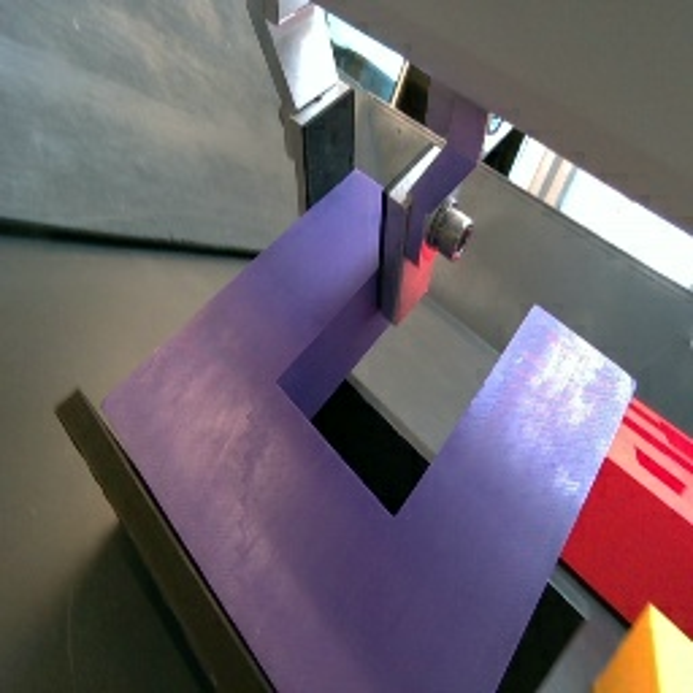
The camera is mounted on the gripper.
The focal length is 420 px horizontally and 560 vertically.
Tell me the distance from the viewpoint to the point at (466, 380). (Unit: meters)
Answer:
Close to 0.393 m.
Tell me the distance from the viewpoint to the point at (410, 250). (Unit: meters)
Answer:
Close to 0.173 m.
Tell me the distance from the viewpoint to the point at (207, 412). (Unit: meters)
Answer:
Close to 0.155 m.
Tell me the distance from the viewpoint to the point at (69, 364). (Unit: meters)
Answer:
Close to 0.169 m.
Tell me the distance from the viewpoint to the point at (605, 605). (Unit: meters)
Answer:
Close to 0.224 m.
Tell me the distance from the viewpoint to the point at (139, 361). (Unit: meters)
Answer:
Close to 0.191 m.
